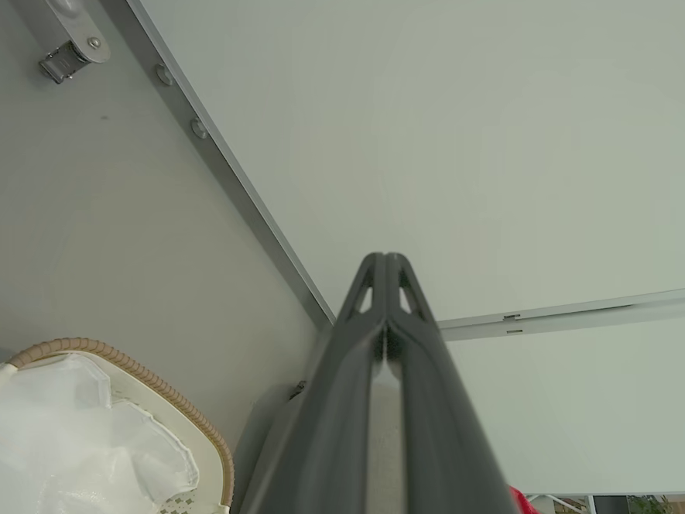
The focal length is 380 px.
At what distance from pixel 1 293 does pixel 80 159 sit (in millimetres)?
225

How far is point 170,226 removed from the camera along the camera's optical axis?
0.692 m

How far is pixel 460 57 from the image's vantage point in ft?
1.792

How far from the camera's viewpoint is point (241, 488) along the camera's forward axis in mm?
673

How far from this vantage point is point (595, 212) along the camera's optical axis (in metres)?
0.622

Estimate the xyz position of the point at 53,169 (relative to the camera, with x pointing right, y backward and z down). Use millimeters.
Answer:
(-394, -535, -119)

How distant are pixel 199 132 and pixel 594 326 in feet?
2.881

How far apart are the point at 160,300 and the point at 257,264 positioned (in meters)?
0.276

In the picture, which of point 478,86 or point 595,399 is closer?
point 478,86

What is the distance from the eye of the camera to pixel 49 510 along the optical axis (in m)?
0.369

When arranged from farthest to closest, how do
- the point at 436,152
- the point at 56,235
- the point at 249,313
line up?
1. the point at 249,313
2. the point at 436,152
3. the point at 56,235

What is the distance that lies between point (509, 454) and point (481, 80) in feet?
3.407

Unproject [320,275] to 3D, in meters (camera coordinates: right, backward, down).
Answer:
(-0.046, -0.845, 0.040)

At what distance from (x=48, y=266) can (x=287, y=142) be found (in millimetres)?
400

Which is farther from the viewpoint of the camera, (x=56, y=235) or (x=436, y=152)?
(x=436, y=152)

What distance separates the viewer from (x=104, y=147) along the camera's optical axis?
2.018 feet

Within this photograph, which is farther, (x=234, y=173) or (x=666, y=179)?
(x=234, y=173)

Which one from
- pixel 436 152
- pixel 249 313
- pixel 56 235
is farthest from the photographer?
pixel 249 313

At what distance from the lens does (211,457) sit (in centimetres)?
46.0

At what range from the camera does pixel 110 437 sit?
0.413 metres

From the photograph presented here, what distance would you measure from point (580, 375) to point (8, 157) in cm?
110.9

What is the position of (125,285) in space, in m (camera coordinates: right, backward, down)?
(-0.326, -0.588, 0.043)

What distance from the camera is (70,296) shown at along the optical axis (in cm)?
51.3
